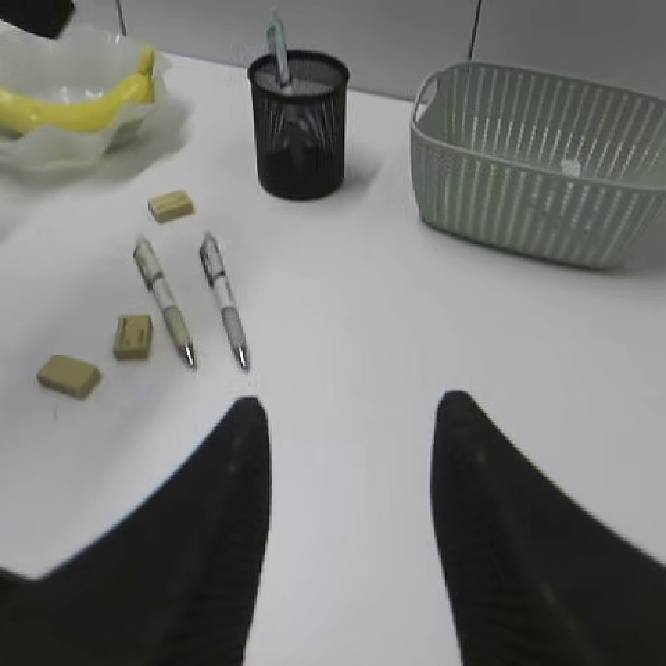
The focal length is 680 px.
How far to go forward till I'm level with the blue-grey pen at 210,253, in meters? around 0.39 meters
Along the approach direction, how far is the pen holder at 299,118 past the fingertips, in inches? around 18 inches
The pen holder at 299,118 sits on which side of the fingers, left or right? left
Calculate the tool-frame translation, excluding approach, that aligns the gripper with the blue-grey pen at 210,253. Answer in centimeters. left 10 centimeters; down 10 centimeters
